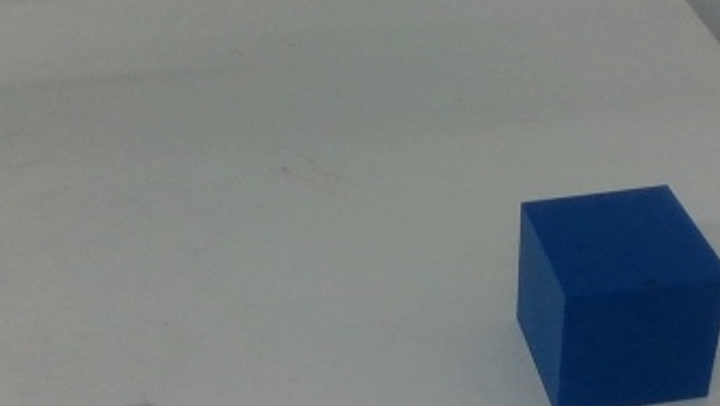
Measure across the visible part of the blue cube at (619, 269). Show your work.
True size ≈ 7.0 cm
Endpoints: (610, 191), (636, 405)
Size in pixels = √((636 - 610)² + (405 - 191)²) = 216 px
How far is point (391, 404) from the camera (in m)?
0.321
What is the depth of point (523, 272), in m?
0.336
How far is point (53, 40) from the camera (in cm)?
56.1
